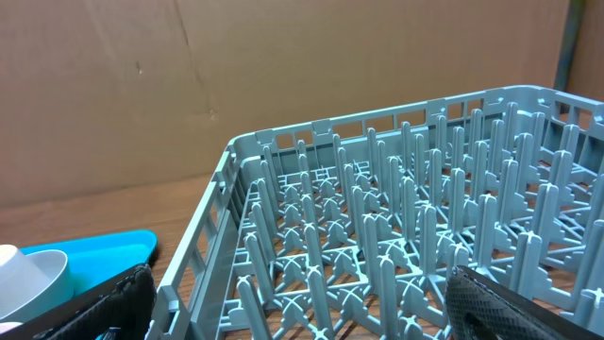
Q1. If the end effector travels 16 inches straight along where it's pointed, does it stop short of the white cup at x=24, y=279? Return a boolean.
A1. False

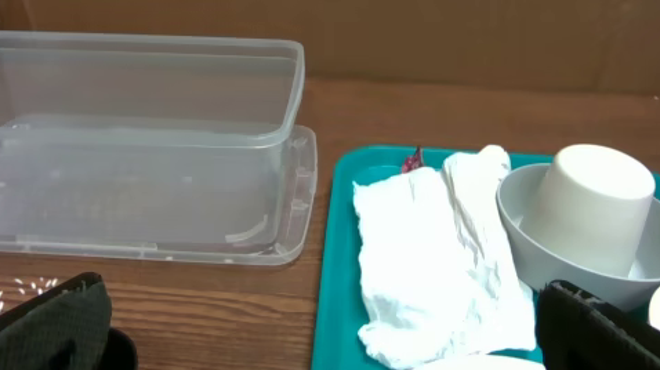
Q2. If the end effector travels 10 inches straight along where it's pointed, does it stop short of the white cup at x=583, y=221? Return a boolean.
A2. False

